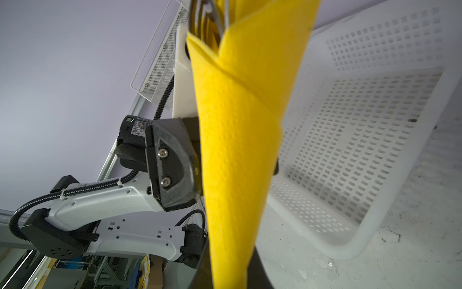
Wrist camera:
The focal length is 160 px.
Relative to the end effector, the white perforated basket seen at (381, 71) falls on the right.
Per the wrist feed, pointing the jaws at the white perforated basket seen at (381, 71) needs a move up.
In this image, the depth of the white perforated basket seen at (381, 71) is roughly 12.7 inches.
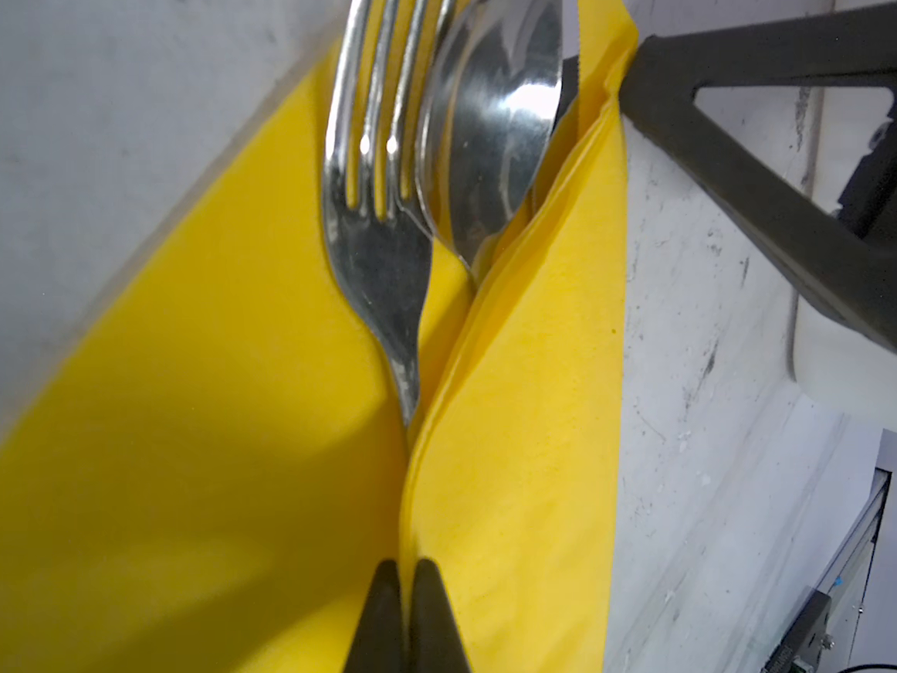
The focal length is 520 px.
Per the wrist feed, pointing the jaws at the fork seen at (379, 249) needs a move up.
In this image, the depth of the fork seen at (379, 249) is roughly 3.6 inches.
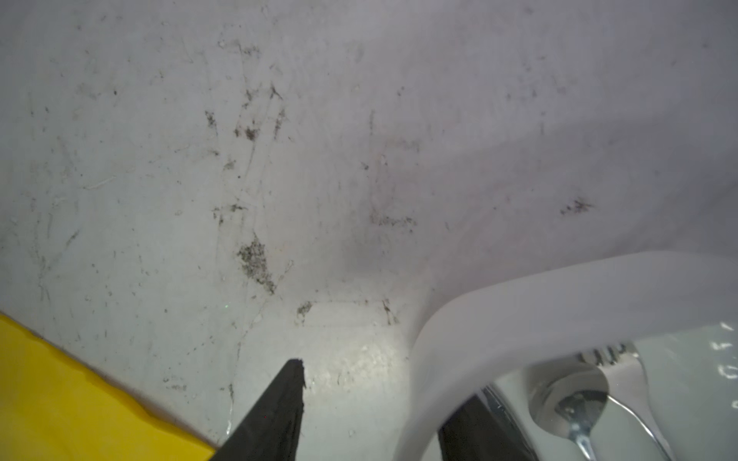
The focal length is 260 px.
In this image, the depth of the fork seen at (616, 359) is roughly 4.7 inches.
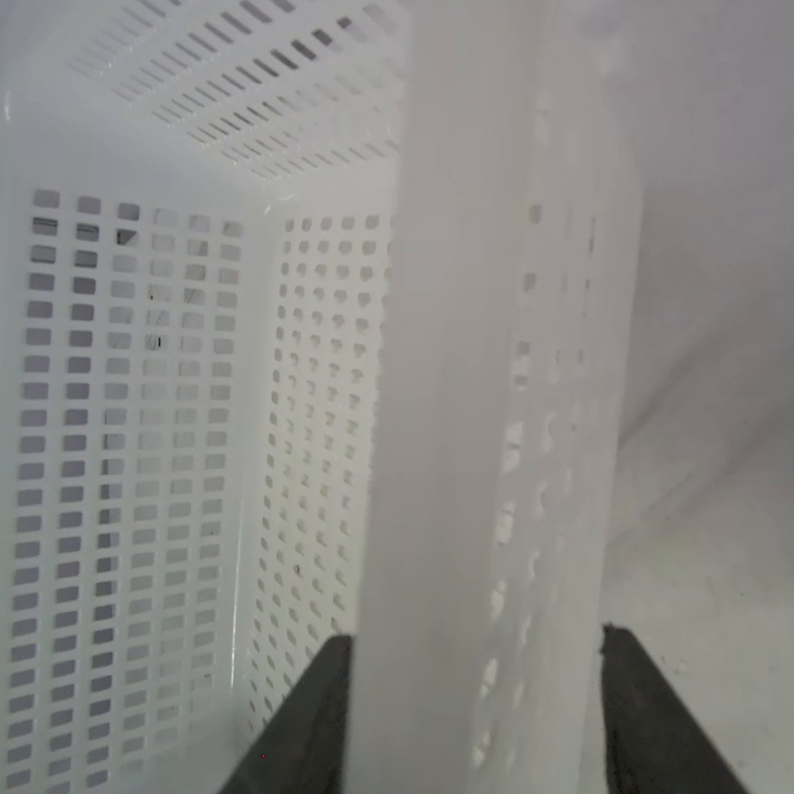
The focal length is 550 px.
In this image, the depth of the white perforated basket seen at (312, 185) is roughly 8.2 inches.
